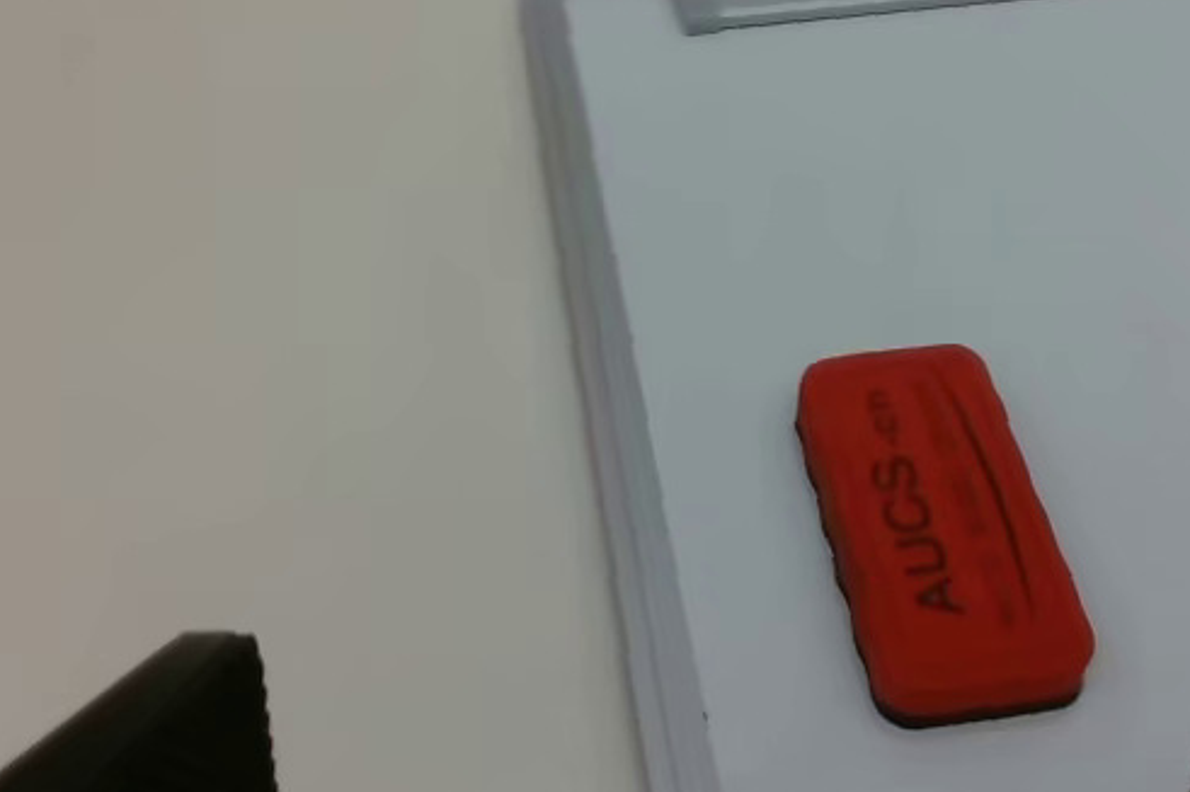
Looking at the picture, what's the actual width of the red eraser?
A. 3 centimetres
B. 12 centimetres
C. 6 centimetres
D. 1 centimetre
C.
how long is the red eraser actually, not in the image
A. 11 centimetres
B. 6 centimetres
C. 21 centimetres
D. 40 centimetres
A.
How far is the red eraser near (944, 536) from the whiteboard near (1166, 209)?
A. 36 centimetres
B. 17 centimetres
B.
